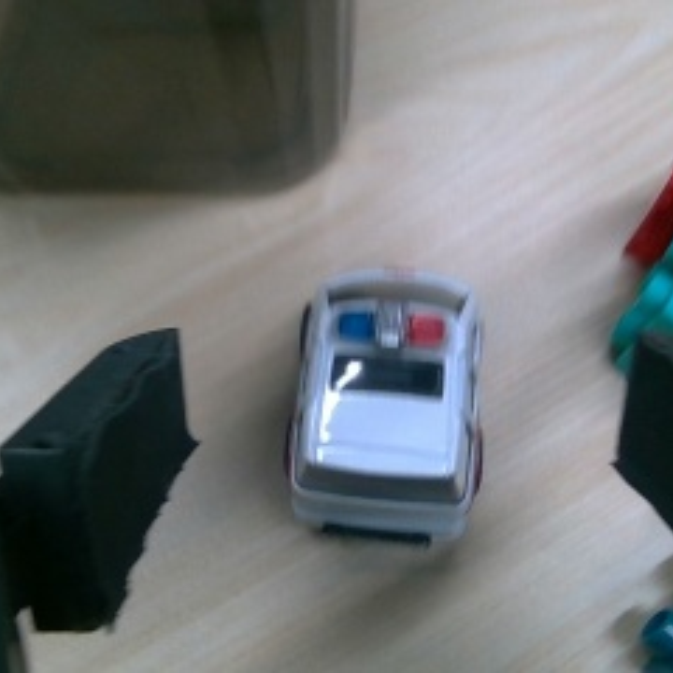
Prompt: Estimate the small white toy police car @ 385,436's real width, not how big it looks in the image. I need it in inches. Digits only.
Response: 1.3

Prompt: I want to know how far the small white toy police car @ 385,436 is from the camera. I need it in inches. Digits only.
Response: 4.2

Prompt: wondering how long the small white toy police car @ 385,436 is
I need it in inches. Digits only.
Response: 2.0

